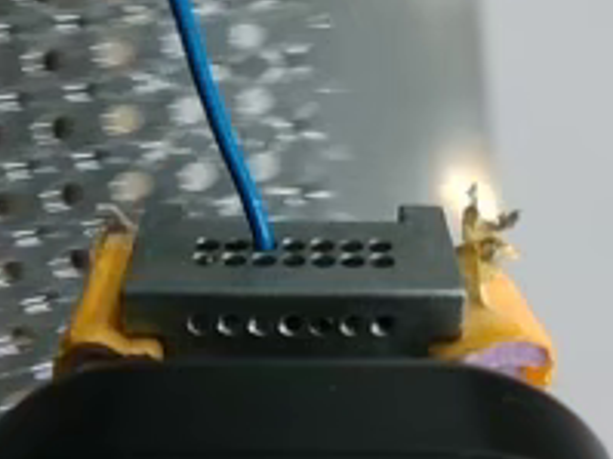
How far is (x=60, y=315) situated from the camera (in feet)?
0.910

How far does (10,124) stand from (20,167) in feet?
0.043

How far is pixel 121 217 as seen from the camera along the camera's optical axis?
0.275 meters

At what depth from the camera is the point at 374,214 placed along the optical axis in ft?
0.943

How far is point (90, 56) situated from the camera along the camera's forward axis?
0.272 m

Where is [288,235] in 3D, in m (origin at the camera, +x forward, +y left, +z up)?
(0.126, 0.003, -0.001)

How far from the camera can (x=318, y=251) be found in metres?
0.123

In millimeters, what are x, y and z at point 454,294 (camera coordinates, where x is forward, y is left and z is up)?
(115, -18, -8)

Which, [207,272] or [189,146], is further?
[189,146]

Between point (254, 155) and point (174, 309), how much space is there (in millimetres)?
168

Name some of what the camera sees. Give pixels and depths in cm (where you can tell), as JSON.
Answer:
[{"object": "black connector", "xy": [288, 294], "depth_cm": 11.5}, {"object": "blue cable", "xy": [192, 44]}]

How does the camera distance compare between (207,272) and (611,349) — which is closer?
(207,272)

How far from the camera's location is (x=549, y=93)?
293mm

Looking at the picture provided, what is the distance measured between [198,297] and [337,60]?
0.178m

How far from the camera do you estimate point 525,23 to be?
0.290 metres

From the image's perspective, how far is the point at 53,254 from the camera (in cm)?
27.6

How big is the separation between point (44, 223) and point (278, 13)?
0.095 metres

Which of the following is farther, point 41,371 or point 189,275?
point 41,371
